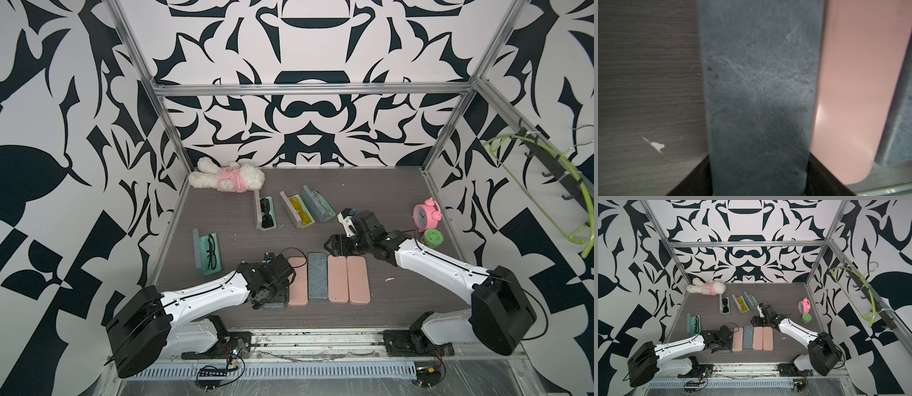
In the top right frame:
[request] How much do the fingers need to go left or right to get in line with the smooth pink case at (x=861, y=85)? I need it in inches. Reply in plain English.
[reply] Relative to the jaws, the side-to-side position of the smooth pink case at (x=861, y=85) is 3 in right.
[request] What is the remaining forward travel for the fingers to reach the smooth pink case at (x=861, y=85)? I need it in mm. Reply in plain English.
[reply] For the fingertips to be even with the smooth pink case at (x=861, y=85), the arm must advance 13 mm.
